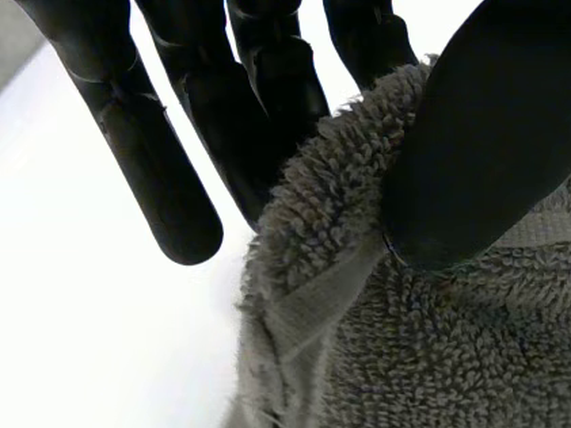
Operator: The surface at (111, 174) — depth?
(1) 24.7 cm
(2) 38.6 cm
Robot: (2)
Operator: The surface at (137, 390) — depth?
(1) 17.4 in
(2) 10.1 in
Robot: (2)
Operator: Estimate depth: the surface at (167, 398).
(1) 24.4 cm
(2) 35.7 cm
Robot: (1)
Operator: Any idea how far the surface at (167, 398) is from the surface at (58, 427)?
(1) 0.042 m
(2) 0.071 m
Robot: (2)
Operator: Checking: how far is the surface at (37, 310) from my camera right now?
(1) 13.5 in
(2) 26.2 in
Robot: (1)
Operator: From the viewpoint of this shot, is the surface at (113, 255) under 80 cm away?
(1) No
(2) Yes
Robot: (2)
